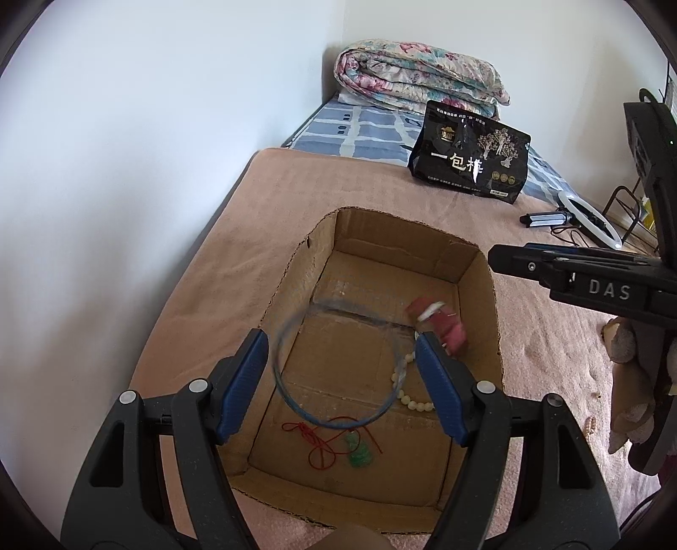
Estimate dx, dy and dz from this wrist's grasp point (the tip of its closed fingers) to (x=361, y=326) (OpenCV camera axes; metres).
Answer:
(0.021, 0.021, 0.106)

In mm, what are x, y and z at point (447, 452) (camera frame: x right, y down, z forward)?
(88, 152, 159)

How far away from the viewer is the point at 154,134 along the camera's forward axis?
0.19 metres

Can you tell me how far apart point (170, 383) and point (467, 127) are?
1.818 feet

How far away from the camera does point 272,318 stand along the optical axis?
180 mm

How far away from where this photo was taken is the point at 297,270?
0.22m

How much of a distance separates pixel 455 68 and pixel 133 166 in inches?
41.81

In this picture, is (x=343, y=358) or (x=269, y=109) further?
(x=269, y=109)

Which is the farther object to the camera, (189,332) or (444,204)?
(444,204)

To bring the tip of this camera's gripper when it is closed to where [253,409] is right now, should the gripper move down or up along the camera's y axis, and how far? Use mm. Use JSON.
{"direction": "down", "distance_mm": 66}

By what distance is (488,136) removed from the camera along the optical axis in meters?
0.38

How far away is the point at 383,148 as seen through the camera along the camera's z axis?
57.2 centimetres

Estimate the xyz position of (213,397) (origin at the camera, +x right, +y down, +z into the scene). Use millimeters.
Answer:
(-39, 41, 68)

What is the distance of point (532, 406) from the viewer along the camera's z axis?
0.199 ft

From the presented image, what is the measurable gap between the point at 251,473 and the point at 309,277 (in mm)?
179

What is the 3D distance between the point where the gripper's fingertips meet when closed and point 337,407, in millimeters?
93

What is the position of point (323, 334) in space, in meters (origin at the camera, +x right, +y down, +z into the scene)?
(-0.014, 0.061, 0.229)

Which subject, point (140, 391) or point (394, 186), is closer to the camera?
point (140, 391)

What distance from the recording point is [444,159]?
15.83 inches

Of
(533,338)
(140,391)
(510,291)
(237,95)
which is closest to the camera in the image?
(140,391)

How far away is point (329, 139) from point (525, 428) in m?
0.67

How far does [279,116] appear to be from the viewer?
0.53 m

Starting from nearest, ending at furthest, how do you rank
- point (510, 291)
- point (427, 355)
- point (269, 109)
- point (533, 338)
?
point (427, 355)
point (533, 338)
point (510, 291)
point (269, 109)

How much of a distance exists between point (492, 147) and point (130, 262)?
57.0 cm

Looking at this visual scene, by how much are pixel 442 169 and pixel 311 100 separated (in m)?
0.58

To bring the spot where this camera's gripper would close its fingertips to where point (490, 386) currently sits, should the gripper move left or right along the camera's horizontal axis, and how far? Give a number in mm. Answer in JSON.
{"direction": "right", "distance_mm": 51}

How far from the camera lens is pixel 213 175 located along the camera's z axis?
329 millimetres
